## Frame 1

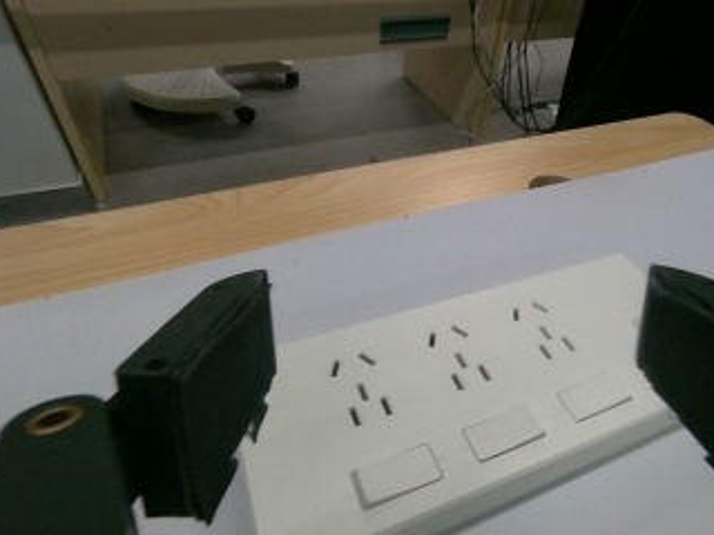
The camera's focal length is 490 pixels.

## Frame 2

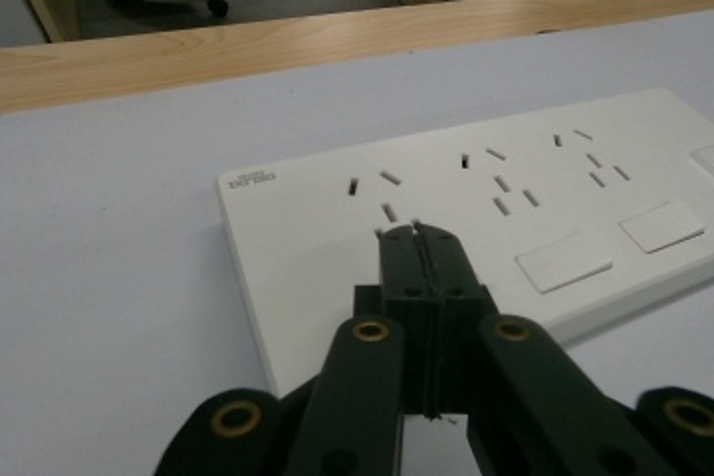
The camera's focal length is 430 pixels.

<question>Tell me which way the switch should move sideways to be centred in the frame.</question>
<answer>Left.</answer>
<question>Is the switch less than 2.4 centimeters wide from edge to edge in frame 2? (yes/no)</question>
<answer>Yes.</answer>
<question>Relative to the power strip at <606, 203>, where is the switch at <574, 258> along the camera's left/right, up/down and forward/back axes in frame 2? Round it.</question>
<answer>Left: 2 centimeters, then down: 2 centimeters, then back: 2 centimeters.</answer>
